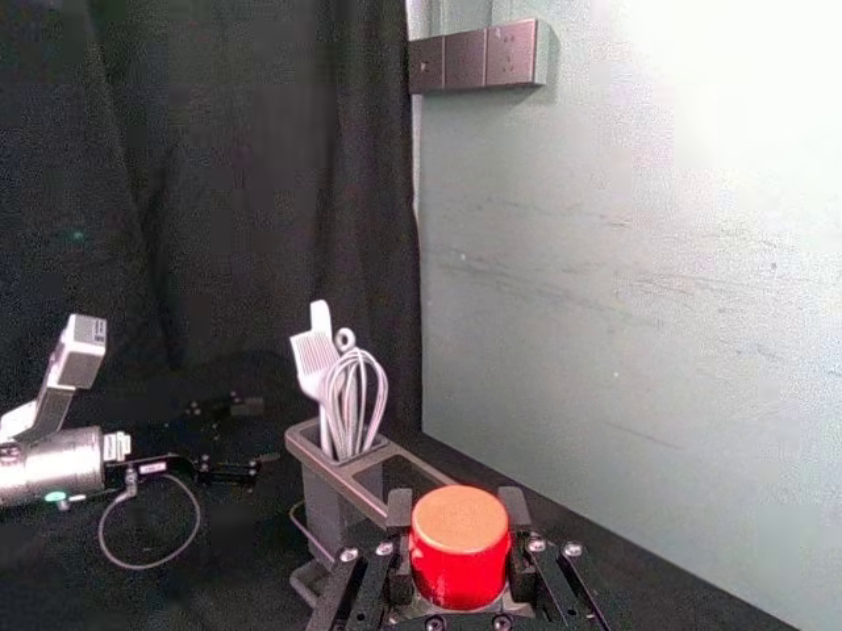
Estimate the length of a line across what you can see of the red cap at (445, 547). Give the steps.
Real size: about 2.5 cm
Opposite edges: (409, 547), (509, 547)
Size in pixels = 509 - 409 = 100 px
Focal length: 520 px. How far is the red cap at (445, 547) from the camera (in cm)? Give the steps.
Distance = focal length * real size / size in pixels = 520 * 2.5 / 100 = 13.0 cm
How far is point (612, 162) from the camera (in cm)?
74.8
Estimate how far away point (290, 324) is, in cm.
100.0
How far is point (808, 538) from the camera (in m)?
0.68
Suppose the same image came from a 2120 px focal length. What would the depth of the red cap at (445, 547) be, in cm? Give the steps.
Distance = focal length * real size / size in pixels = 2120 * 2.5 / 100 = 53.0 cm
